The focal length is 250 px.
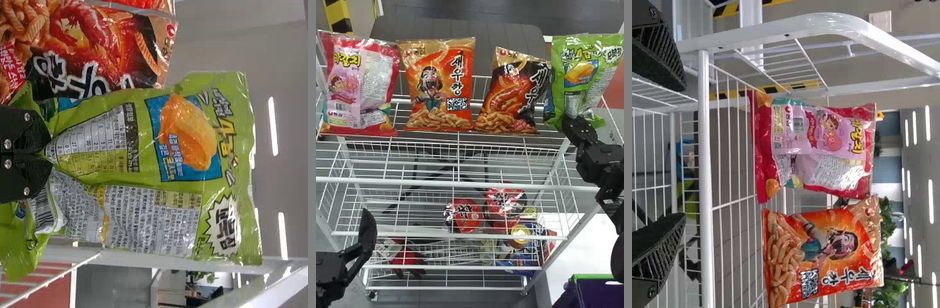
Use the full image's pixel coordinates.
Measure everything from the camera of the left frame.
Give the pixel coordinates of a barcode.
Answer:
(44,208)

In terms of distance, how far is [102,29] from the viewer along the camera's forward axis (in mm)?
259

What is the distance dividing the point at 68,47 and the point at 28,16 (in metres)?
0.06

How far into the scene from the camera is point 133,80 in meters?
0.27

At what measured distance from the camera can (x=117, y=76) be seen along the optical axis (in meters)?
0.27

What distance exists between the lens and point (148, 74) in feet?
0.92

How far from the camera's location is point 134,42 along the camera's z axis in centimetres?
27.2

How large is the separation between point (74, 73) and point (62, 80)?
0.01m

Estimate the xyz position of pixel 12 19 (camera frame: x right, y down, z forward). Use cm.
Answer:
(-14.8, -14.1, 25.1)

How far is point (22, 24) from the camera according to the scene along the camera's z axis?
0.827 ft

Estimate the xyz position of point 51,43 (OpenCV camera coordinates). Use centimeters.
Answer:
(-10.6, -11.5, 25.3)

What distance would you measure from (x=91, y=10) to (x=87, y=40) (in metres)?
0.03

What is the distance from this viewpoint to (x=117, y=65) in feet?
0.87

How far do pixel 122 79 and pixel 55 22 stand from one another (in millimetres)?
91

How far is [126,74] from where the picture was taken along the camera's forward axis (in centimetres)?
26.9
